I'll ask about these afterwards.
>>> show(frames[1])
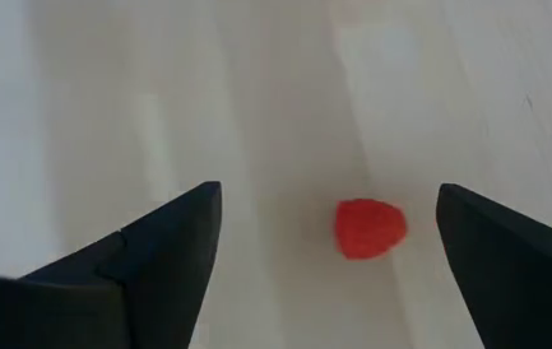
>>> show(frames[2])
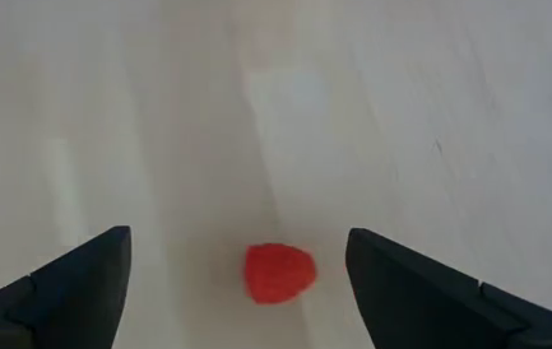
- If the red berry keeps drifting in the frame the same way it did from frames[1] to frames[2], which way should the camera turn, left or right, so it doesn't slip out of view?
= left
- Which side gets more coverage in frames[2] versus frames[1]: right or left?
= right
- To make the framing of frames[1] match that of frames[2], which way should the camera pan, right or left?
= right
